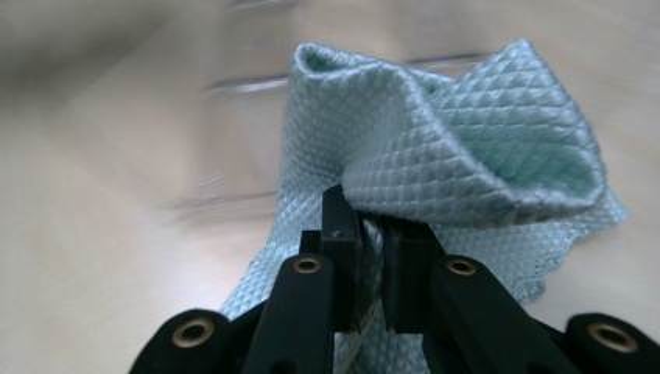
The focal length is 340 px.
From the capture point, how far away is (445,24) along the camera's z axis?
0.732ft

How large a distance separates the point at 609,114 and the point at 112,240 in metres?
0.270

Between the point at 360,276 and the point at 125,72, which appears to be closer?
the point at 360,276

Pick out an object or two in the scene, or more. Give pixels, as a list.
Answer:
- cloth [466,141]

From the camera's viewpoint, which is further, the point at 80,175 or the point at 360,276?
the point at 80,175

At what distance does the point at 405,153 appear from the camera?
7.3 centimetres

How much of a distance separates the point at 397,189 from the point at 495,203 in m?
0.021

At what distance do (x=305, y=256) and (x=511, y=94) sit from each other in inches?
2.08

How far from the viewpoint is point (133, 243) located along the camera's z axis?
0.572ft

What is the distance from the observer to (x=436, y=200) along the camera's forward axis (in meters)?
0.070

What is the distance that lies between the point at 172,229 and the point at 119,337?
53mm

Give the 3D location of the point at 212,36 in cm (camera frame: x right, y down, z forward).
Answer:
(-8.7, -11.1, 25.0)

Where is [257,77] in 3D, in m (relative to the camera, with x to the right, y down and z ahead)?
(-0.047, -0.072, 0.222)

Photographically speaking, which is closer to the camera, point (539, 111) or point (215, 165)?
point (539, 111)

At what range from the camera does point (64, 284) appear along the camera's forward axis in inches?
6.62

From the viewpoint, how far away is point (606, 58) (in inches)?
7.65

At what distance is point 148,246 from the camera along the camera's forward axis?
17.3 cm

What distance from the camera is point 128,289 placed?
0.164 m
